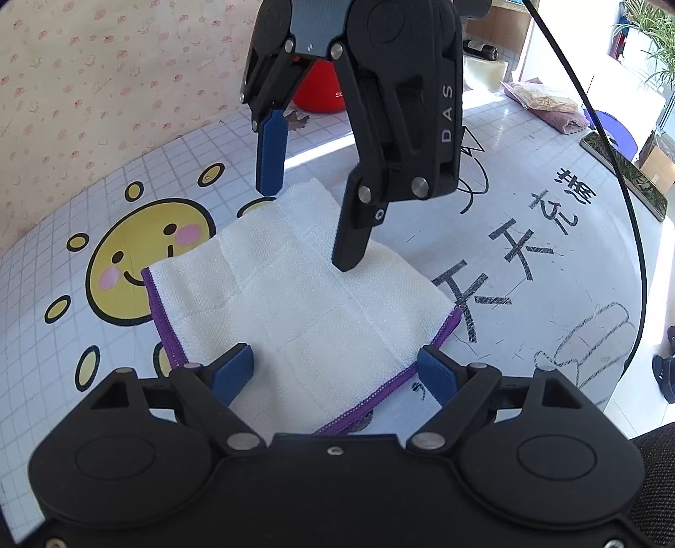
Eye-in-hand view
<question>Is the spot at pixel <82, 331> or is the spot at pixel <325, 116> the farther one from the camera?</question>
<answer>The spot at pixel <325, 116></answer>
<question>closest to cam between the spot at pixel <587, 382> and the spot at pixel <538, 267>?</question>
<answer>The spot at pixel <587, 382></answer>
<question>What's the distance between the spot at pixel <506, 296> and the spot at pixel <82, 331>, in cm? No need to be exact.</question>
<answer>29cm</answer>
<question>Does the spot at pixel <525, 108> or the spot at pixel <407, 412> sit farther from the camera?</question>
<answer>The spot at pixel <525, 108></answer>
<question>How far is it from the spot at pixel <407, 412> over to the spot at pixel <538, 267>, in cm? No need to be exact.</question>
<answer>14cm</answer>
